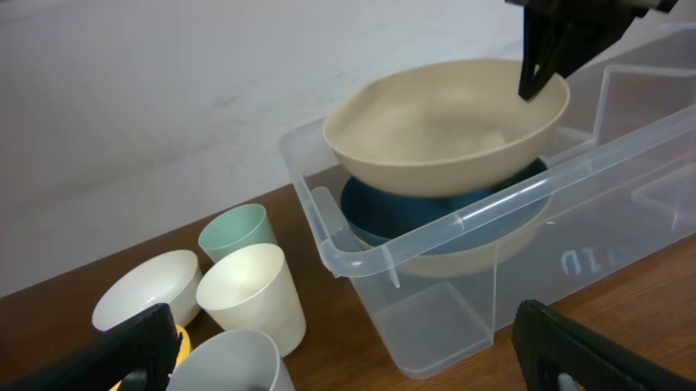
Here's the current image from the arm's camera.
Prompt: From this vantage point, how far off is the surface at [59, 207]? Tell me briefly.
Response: Approximately 55.6 cm.

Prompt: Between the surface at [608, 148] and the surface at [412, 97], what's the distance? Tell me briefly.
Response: About 19.3 cm, straight-line.

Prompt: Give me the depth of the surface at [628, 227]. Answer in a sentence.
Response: The surface at [628, 227] sits about 25.9 cm away.

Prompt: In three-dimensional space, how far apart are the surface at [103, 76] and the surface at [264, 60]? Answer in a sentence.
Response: I'd say 22.9 cm.

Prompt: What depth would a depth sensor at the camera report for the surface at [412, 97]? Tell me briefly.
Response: About 36.0 cm.

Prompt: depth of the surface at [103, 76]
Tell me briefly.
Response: Roughly 50.2 cm.

